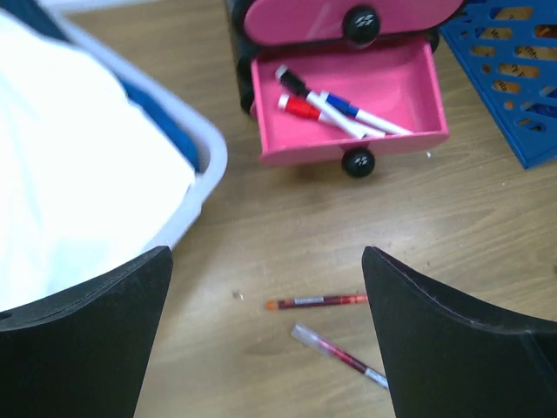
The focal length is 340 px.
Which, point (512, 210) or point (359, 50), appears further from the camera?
point (512, 210)

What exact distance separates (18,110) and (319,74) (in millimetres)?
265

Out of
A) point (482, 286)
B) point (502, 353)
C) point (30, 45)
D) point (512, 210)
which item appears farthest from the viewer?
point (512, 210)

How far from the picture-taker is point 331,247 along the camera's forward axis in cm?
37.5

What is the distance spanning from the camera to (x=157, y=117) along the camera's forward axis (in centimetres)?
29.1

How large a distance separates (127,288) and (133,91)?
0.771ft

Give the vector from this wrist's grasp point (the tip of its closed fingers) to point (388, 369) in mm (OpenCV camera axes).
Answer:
(44, 35, -32)

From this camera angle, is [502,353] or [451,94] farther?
[451,94]

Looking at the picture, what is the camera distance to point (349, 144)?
294mm

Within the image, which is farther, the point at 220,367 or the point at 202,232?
the point at 202,232

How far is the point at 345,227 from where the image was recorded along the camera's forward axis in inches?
15.04

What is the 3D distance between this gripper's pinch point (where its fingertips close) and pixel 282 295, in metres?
0.221

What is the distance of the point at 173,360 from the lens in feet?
1.107

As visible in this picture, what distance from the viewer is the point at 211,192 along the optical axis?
384 mm

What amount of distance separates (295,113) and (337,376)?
0.265m

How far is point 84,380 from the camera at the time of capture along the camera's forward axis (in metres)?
0.085

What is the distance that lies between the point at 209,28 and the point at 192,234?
274 mm

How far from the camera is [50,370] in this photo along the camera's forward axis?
72mm

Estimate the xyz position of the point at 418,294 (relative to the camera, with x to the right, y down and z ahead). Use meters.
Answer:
(0.037, 0.022, 0.092)

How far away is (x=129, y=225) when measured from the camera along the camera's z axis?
27.3cm

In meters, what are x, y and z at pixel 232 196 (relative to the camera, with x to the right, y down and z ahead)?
(-0.054, -0.019, 0.384)

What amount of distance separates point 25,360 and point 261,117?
26.2cm

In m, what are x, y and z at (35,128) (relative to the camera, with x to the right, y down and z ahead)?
(-0.195, -0.067, 0.268)

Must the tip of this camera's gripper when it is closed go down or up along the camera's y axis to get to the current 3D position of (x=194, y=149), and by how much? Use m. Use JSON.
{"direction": "up", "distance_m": 0.074}

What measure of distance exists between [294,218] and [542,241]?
0.290m

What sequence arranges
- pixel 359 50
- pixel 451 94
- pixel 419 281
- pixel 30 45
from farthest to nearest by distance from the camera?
pixel 451 94 > pixel 359 50 > pixel 30 45 > pixel 419 281

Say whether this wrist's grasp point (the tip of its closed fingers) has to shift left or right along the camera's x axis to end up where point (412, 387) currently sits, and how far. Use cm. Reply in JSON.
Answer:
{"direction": "right", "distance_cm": 4.4}
